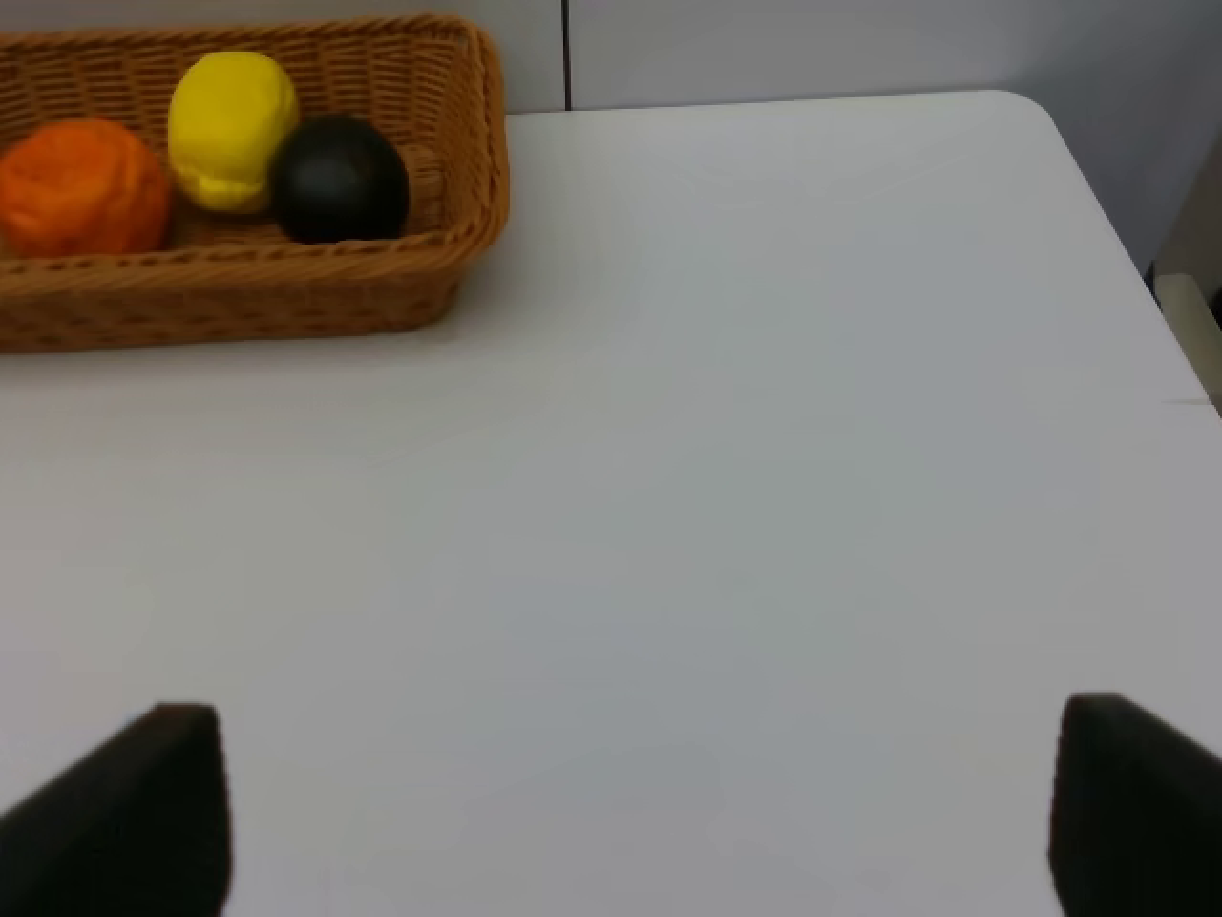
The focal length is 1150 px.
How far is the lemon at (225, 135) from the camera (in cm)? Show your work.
Physical size ≈ 7.9 cm
Endpoints: (199, 205), (257, 54)
Size in the image = √((257 - 199)² + (205 - 54)²) = 162 px
Depth = focal length · physical size / size in the image = 1150 · 7.9 / 162 = 56.1 cm
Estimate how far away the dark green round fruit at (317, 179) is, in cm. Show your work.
Physical size ≈ 6.0 cm
Endpoints: (269, 183), (405, 174)
Size in the image = √((405 - 269)² + (183 - 174)²) = 136 px
Depth = focal length · physical size / size in the image = 1150 · 6.0 / 136 = 50.7 cm
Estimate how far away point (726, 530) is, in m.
0.455
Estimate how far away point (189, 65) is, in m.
0.583
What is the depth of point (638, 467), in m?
0.478
